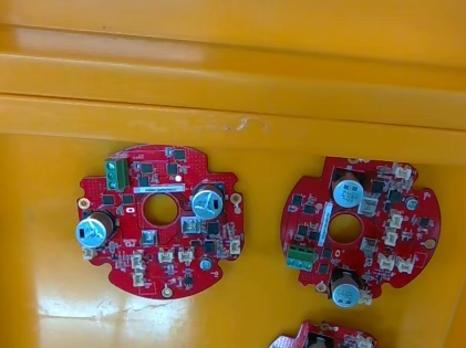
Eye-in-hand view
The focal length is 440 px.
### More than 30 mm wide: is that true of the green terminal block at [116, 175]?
nope

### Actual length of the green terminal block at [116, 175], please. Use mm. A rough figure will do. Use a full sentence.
The physical length of the green terminal block at [116, 175] comes to roughly 16 mm.

